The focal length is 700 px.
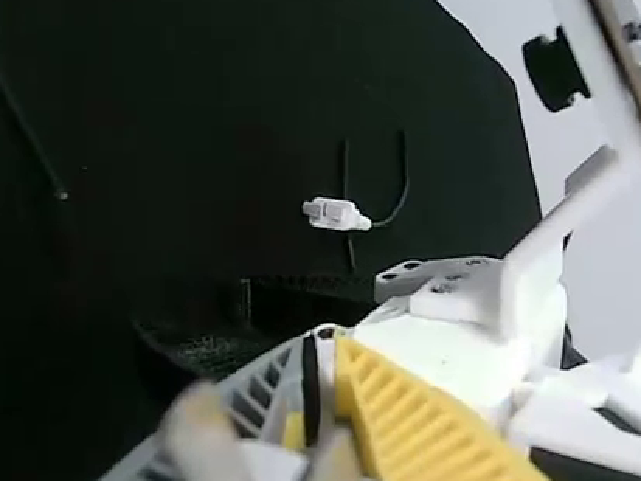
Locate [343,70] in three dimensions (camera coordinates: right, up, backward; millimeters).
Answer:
(13, 94, -390)

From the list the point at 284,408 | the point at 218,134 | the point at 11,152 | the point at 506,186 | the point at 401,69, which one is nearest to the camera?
the point at 284,408

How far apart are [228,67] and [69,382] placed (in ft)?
0.51

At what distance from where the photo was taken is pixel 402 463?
98 mm

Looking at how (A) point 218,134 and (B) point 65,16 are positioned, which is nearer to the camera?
(B) point 65,16

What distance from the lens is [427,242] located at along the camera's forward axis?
42.0 centimetres

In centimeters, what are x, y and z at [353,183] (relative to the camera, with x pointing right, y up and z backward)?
(1.7, 3.0, -37.0)

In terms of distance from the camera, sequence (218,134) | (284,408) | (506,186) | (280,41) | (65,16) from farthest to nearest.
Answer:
(506,186), (280,41), (218,134), (65,16), (284,408)

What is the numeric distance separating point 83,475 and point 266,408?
12.8 centimetres

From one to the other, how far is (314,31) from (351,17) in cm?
4.7

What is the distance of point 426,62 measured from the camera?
0.48 meters

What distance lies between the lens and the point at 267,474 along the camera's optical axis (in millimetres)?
93

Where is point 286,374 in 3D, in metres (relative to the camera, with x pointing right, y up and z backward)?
(-0.006, -0.022, -0.117)

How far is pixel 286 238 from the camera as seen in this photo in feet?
1.03

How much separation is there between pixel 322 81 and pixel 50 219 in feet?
0.60

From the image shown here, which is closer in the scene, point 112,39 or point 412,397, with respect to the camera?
point 412,397

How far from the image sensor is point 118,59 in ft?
0.86

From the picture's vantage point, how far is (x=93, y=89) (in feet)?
0.82

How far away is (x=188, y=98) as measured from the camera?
0.944ft

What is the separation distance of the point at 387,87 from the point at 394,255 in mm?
109

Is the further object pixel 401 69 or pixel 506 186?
pixel 506 186

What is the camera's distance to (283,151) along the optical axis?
1.078 ft

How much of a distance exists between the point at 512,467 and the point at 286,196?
23.7cm
